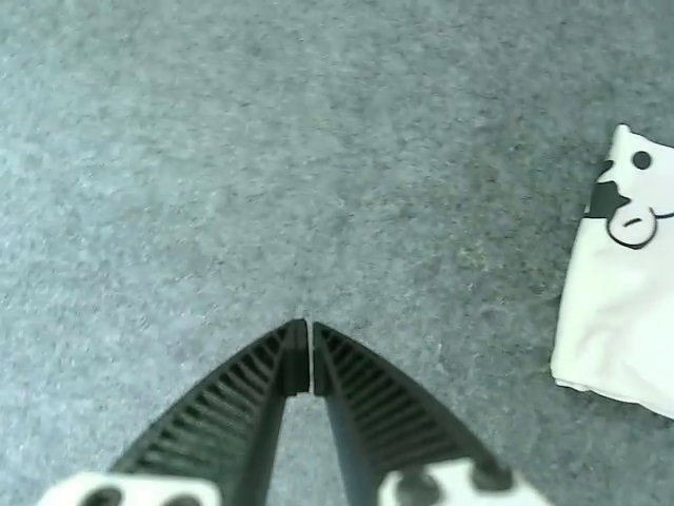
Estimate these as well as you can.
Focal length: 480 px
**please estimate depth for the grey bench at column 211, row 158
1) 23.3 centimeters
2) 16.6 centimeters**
1

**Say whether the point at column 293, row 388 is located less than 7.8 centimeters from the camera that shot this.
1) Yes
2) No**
2

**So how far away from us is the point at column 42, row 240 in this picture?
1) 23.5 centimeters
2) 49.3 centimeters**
1

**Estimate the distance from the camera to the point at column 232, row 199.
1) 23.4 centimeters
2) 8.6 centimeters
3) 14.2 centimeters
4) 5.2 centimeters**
1

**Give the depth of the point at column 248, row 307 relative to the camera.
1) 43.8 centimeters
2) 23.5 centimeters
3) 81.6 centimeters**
2

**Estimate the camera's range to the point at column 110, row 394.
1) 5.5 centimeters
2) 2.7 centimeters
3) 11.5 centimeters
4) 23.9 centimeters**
4

